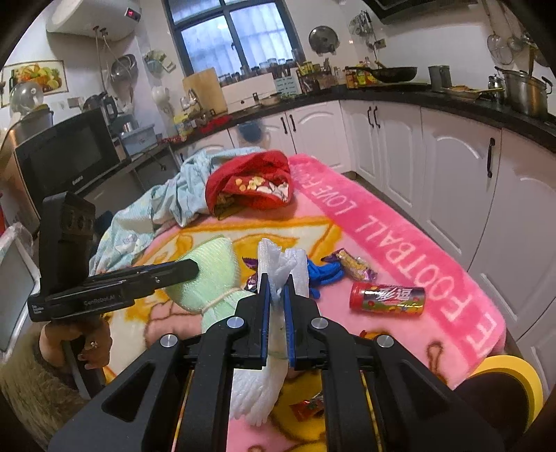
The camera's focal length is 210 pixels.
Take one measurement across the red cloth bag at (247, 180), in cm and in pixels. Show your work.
Real size ≈ 12.3 cm
Opposite edges: (244, 155), (250, 206)
Size in pixels = √((250 − 244)² + (206 − 155)²) = 51 px
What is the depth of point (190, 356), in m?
0.063
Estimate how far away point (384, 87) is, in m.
0.854
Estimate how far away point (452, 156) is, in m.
0.546
